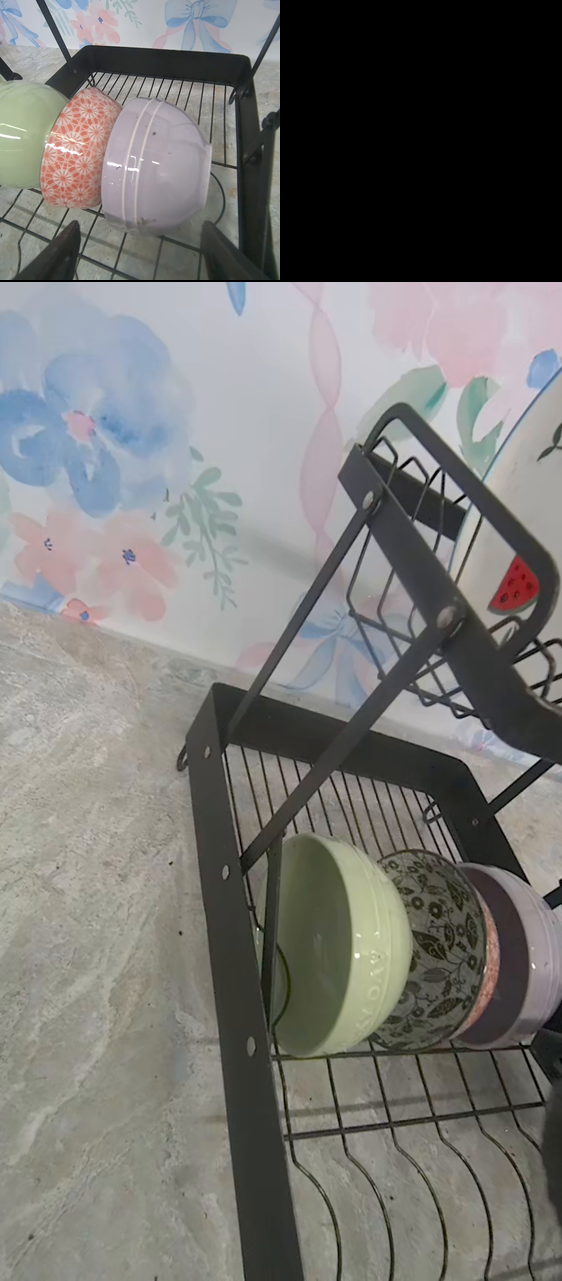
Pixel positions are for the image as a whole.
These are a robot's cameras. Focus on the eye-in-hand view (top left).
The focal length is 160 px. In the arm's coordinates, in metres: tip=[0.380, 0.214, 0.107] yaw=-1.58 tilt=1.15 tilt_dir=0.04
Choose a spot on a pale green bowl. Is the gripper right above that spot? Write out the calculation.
Pale green bowl: at (8, 135)
Where the gripper would land: (140, 233)
Offset right in the image ≈ -0.108 m
Offset up in the image ≈ 0.067 m
Image right, in the arm's axes = (cos(yaw), sin(yaw)) = (cos(-1.58), sin(-1.58)) = (-0.009, -1.000)
Image up, in the arm's axes = (-sin(yaw), cos(yaw)) = (1.000, -0.009)
Move = offset right × image right + offset up × image up = -0.108 × (-0.009, -1.000) + 0.067 × (1.000, -0.009) = (0.068, 0.107) m
Target = tip + move = (0.380, 0.214) + (0.068, 0.107) = (0.448, 0.321) m
Length of the move = √(0.068² + 0.107²) = 0.127 m
Lined up (within 0.02 m)? 0.127 ≥ 0.02, so no
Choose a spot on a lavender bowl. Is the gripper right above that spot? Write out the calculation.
Lavender bowl: at (156, 165)
Where the gripper would land: (140, 233)
Offset right in the image ≈ 0.014 m
Offset up in the image ≈ 0.029 m
Image right, in the arm's axes = (cos(yaw), sin(yaw)) = (cos(-1.58), sin(-1.58)) = (-0.009, -1.000)
Image up, in the arm's axes = (-sin(yaw), cos(yaw)) = (1.000, -0.009)
Move = offset right × image right + offset up × image up = 0.014 × (-0.009, -1.000) + 0.029 × (1.000, -0.009) = (0.029, -0.014) m
Target = tip + move = (0.380, 0.214) + (0.029, -0.014) = (0.409, 0.200) m
Length of the move = √(0.029² + (-0.014)²) = 0.032 m
Lined up (within 0.02 m)? 0.032 ≥ 0.02, so no
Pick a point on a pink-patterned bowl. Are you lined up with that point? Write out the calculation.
Pink-patterned bowl: at (78, 150)
Where the gripper would land: (140, 233)
Offset right in the image ≈ -0.040 m
Offset up in the image ≈ 0.047 m
Image right, in the arm's axes = (cos(yaw), sin(yaw)) = (cos(-1.58), sin(-1.58)) = (-0.009, -1.000)
Image up, in the arm's axes = (-sin(yaw), cos(yaw)) = (1.000, -0.009)
Move = offset right × image right + offset up × image up = -0.040 × (-0.009, -1.000) + 0.047 × (1.000, -0.009) = (0.047, 0.040) m
Target = tip + move = (0.380, 0.214) + (0.047, 0.040) = (0.427, 0.254) m
Length of the move = √(0.047² + 0.040²) = 0.062 m
Lined up (within 0.02 m)? 0.062 ≥ 0.02, so no
